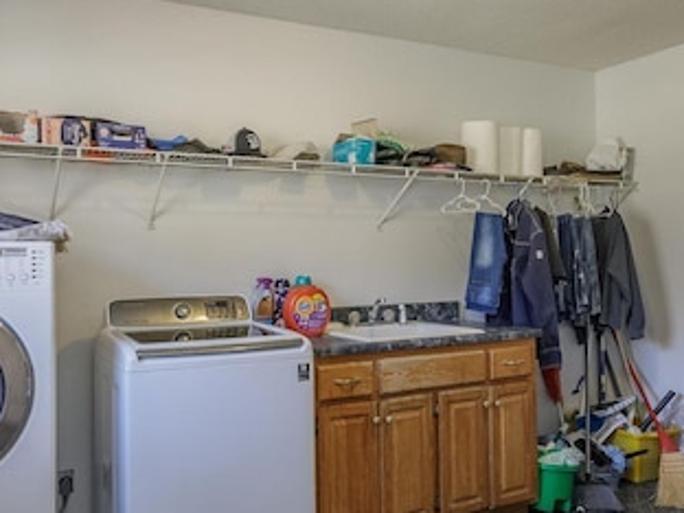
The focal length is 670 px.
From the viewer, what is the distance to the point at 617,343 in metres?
4.04

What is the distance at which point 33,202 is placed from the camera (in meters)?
2.69

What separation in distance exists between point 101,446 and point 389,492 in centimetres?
116

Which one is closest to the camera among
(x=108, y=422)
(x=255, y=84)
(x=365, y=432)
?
(x=108, y=422)

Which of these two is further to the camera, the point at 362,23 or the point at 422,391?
the point at 362,23

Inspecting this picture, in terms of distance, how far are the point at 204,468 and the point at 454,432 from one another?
1.24m

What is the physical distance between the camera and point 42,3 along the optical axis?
9.09 feet

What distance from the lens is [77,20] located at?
111 inches

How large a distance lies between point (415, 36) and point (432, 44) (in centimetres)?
18

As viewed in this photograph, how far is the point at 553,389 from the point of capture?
12.2 ft

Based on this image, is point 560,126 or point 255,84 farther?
point 560,126

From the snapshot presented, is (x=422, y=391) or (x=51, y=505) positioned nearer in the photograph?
(x=51, y=505)

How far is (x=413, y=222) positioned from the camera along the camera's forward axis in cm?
361

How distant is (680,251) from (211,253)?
8.55ft

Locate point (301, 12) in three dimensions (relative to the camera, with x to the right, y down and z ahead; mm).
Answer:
(-191, -1127, 3177)

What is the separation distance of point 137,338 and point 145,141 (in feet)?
2.62

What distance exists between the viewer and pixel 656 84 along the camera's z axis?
394 centimetres

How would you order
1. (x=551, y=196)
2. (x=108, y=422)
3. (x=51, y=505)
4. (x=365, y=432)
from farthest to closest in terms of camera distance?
(x=551, y=196) > (x=365, y=432) > (x=108, y=422) > (x=51, y=505)

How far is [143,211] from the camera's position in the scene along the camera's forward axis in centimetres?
289

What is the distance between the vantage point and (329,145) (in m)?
3.37

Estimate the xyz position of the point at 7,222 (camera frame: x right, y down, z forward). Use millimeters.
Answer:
(-1035, -102, 2059)

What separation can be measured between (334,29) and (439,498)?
230 centimetres

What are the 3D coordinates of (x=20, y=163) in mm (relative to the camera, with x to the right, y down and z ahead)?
(-1284, -367, 2674)
